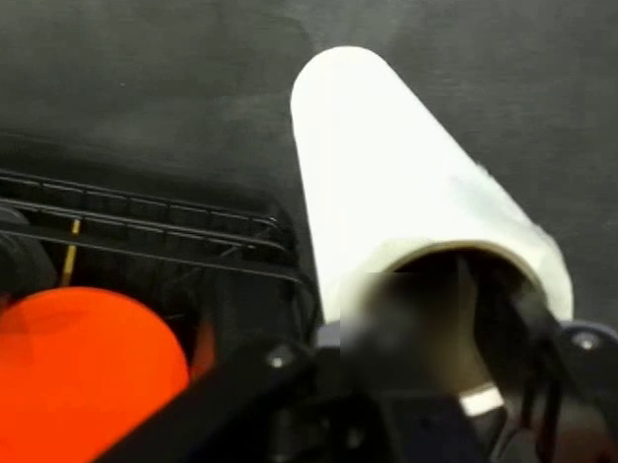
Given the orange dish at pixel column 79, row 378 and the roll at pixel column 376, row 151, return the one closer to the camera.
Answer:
the roll
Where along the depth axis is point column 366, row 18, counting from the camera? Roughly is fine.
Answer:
449 mm
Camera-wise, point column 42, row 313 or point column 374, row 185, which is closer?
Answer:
point column 374, row 185
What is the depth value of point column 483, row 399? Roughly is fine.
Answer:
168 mm
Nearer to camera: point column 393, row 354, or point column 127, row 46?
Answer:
point column 393, row 354
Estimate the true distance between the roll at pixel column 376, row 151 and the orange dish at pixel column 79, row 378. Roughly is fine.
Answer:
391 mm
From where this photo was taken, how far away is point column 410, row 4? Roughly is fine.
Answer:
445 mm
